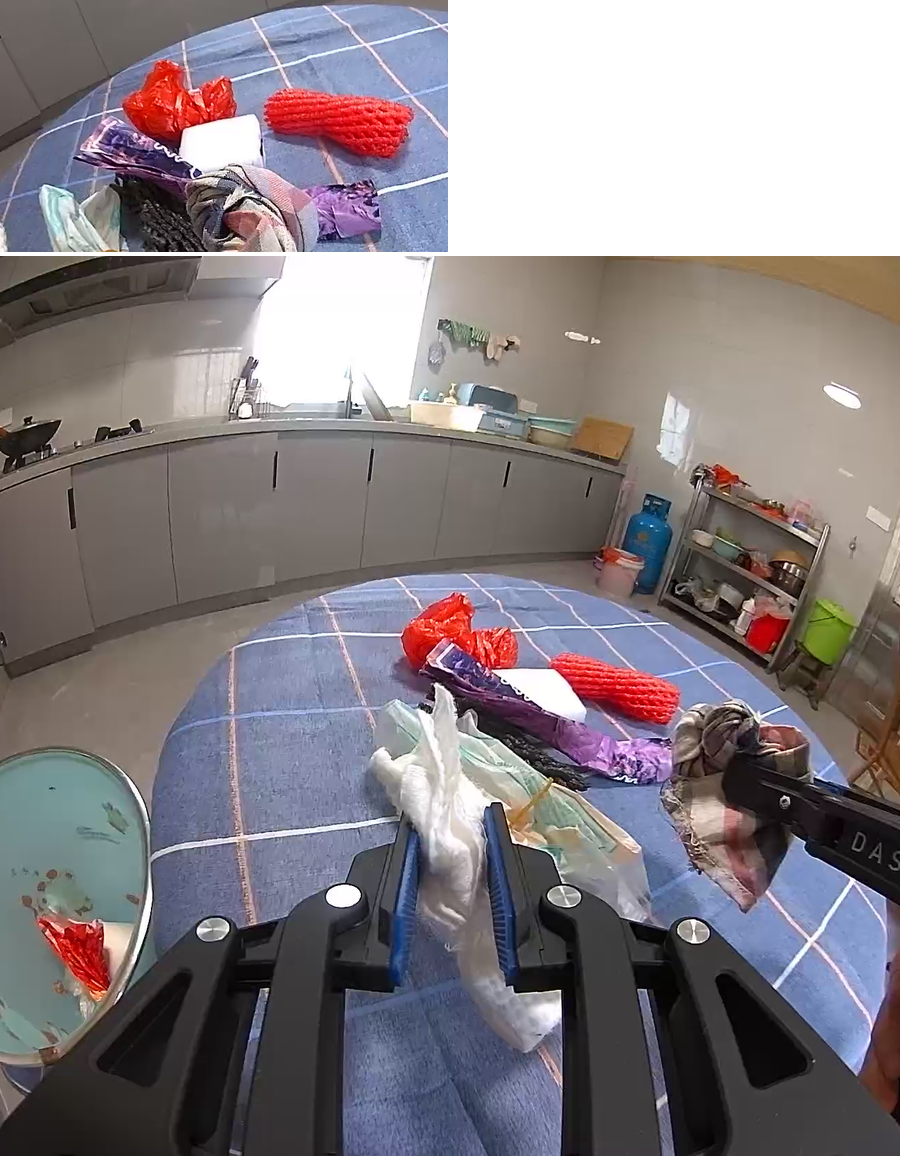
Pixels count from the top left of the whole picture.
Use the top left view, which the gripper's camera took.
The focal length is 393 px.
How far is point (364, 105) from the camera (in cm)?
25.1
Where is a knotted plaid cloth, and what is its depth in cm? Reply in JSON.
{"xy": [254, 247], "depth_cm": 9.5}
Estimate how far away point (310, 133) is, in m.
0.282
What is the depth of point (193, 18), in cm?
176.5
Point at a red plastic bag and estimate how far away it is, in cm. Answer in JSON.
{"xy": [177, 102], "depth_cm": 30.2}
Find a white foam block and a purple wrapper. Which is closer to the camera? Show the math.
White foam block: at (222, 142), depth: about 26.4 cm
Purple wrapper: at (342, 209), depth: about 20.8 cm
Comparison: 20.8 < 26.4
Closer: purple wrapper
